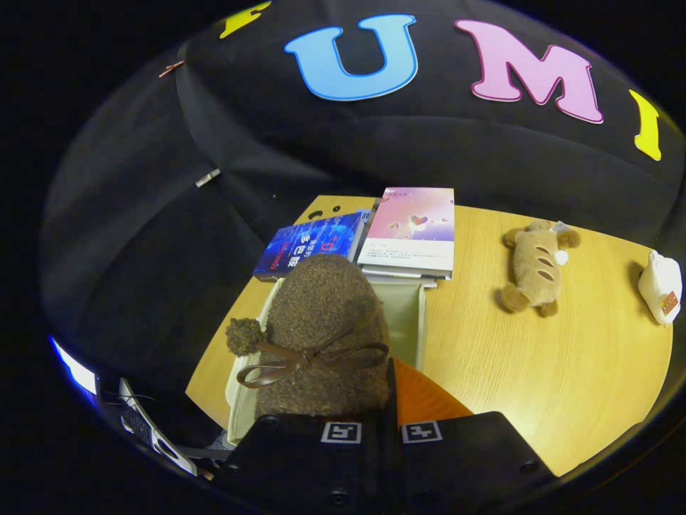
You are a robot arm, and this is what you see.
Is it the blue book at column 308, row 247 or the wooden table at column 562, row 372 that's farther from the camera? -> The blue book.
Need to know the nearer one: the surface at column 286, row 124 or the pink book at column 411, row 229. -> The pink book at column 411, row 229.
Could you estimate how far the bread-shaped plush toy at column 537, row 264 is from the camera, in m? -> 0.300 m.
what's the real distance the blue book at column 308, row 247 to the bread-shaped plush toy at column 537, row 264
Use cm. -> 46.5 cm.
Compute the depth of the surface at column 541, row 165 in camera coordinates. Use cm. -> 37.1 cm.
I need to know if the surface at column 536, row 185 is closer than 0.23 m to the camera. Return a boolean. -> False
